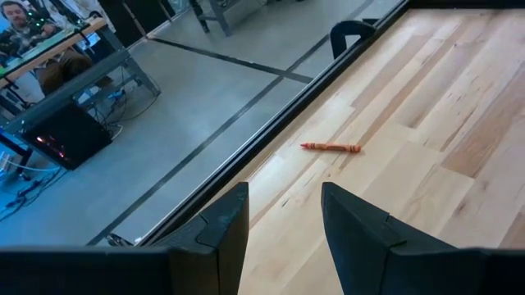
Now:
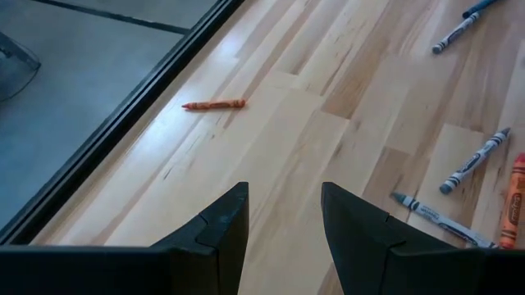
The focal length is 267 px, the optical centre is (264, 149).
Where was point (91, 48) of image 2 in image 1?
[199, 82]
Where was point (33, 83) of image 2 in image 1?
[152, 106]
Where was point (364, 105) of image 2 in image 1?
[492, 166]
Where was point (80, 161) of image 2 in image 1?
[214, 179]
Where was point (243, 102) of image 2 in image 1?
[359, 147]
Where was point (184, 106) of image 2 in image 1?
[302, 145]
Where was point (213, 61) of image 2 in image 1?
[330, 107]
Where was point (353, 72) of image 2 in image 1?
[479, 132]
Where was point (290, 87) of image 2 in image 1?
[408, 139]
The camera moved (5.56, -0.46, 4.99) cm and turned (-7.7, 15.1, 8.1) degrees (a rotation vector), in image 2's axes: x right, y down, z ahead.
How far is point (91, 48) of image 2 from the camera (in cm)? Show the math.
Same point in image 1: (199, 82)
Lens distortion: small
With the camera's turn undone = (199, 82) rotated by (7.7, -15.1, -8.1) degrees = (99, 49)
Disparity in x = 99 - 91 = 8 px, too small to triangulate
Estimated depth ≈ 235.5 cm
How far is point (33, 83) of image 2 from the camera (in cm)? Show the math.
Same point in image 1: (152, 106)
Lens distortion: small
With the camera's turn undone = (152, 106) rotated by (7.7, -15.1, -8.1) degrees = (42, 83)
Disparity in x = 42 - 33 = 9 px, too small to triangulate
Estimated depth ≈ 227.4 cm
